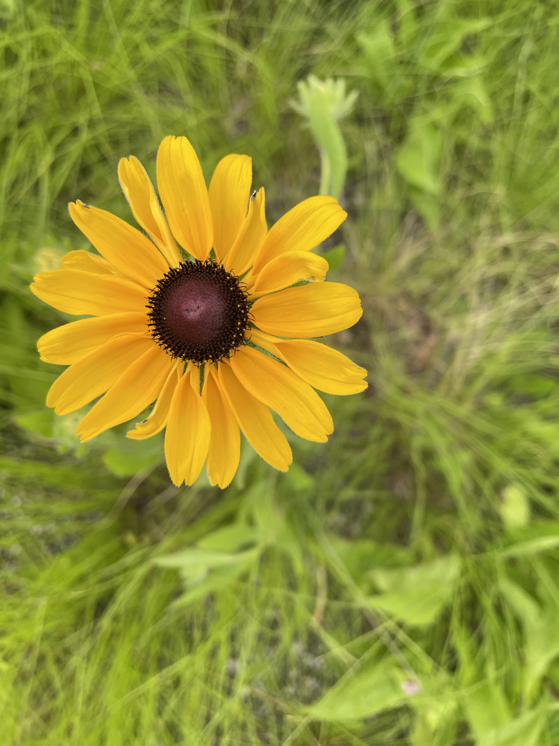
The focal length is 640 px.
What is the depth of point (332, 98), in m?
0.170
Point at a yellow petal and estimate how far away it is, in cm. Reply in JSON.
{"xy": [184, 196], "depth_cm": 13.4}
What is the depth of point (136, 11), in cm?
19.6
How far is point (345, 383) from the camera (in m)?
0.127
